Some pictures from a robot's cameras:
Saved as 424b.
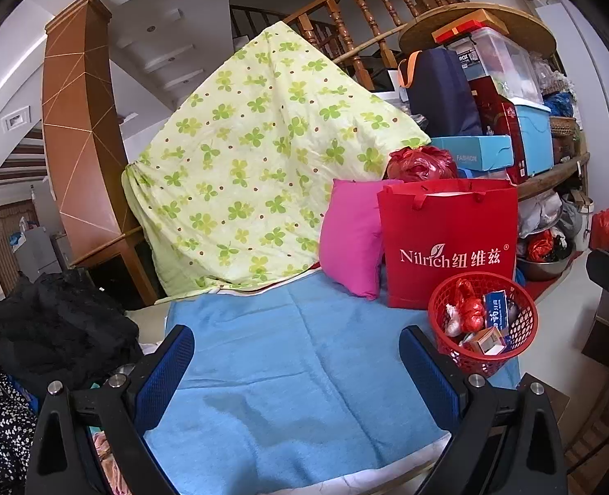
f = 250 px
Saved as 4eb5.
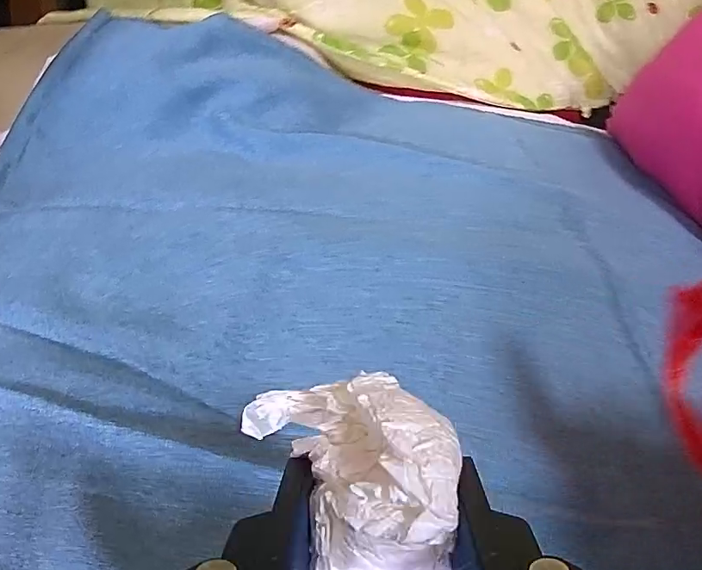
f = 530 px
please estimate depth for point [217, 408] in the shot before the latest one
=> Looks like 48.2 cm.
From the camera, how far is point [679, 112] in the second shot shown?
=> 48.2 cm or so.
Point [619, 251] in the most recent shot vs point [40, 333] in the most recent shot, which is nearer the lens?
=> Closer: point [40, 333] in the most recent shot
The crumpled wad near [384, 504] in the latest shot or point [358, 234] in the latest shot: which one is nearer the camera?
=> The crumpled wad near [384, 504] in the latest shot sits closer.
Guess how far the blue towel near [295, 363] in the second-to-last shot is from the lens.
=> 58.1 cm or so.
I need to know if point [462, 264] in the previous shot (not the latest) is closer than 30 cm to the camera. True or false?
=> False.
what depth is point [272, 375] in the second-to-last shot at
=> Roughly 56.1 cm from the viewpoint.
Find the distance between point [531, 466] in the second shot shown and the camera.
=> Approximately 23.8 cm.
